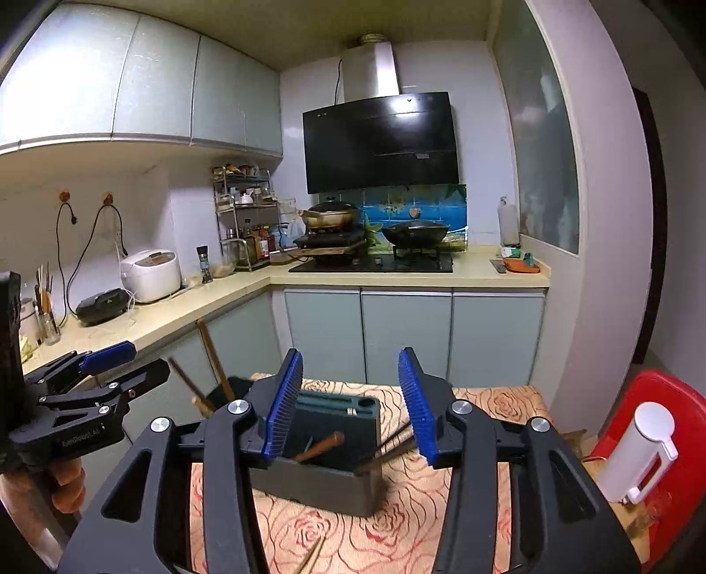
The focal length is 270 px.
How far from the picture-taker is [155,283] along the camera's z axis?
92.0 centimetres

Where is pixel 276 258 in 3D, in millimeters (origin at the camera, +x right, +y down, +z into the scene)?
(-414, -175, 1474)

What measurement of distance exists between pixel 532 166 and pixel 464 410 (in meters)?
1.290

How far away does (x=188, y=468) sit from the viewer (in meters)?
0.061

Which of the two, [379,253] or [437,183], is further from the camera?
[379,253]

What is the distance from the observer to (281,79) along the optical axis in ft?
4.677

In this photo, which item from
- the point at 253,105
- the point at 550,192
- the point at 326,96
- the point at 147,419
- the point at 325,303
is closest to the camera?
the point at 147,419

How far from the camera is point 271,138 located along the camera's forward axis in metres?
1.464

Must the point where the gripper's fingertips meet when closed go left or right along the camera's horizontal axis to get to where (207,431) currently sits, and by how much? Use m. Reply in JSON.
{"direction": "left", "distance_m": 0.043}

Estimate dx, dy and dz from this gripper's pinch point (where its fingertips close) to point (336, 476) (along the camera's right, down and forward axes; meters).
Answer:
(-0.015, 0.156, 0.103)

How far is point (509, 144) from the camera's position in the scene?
1.149 meters

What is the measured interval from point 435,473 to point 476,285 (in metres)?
0.754

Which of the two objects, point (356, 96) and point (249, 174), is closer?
point (356, 96)

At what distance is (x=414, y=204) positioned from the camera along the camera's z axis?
1438mm

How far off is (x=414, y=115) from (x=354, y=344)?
1185 millimetres

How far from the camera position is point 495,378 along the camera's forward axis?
1002 millimetres

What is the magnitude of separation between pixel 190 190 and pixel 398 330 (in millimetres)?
1215

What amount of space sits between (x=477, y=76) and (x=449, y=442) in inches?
69.56

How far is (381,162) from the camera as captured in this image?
131.7 cm

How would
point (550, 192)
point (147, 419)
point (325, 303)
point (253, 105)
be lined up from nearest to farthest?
point (147, 419) → point (550, 192) → point (325, 303) → point (253, 105)

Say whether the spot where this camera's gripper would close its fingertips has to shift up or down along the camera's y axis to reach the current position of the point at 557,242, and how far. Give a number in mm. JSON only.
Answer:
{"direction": "up", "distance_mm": 206}

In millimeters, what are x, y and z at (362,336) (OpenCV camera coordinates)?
(48, 197, 1150)

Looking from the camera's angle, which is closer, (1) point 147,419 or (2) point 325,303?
(1) point 147,419

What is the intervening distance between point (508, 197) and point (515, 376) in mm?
937

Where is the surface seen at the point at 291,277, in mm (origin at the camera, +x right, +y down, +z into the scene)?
(-259, -52, 1174)

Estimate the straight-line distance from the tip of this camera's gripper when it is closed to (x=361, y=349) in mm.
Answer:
1067

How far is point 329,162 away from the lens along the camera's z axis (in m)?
1.401
